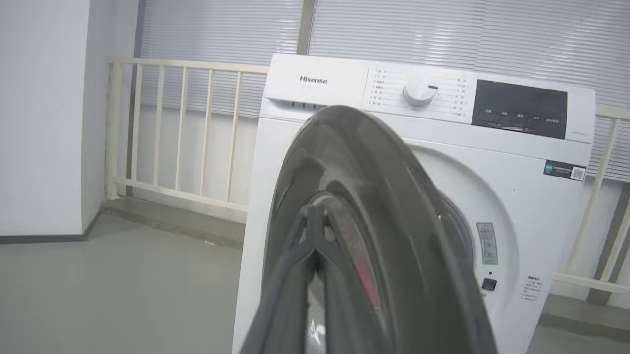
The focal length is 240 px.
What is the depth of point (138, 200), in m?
1.450
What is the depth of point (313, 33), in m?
1.192
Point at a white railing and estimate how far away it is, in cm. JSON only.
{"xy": [213, 67], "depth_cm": 122.1}
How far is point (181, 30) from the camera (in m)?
1.283
